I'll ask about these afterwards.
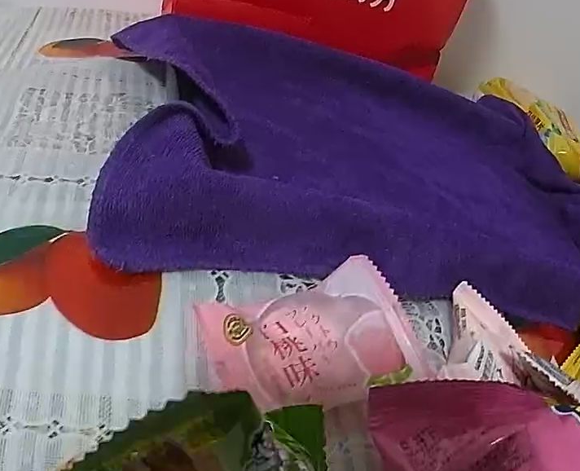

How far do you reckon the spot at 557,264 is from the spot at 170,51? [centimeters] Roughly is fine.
Approx. 23 cm

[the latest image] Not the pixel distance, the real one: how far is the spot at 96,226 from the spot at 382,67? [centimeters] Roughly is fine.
Approx. 29 cm

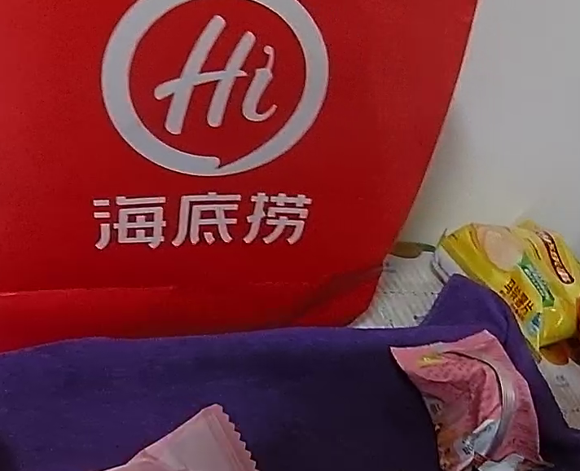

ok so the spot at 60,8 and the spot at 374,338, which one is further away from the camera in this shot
The spot at 374,338

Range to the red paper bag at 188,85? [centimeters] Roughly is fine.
Approx. 18 cm

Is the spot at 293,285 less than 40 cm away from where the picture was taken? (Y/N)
Y

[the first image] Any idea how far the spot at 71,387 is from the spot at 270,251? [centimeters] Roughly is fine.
Approx. 9 cm

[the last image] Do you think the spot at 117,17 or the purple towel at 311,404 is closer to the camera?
The spot at 117,17

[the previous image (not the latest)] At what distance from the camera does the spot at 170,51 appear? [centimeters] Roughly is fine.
Approx. 26 cm

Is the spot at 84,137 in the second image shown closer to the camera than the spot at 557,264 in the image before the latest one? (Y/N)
Y

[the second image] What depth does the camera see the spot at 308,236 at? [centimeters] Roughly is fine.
Approx. 24 cm

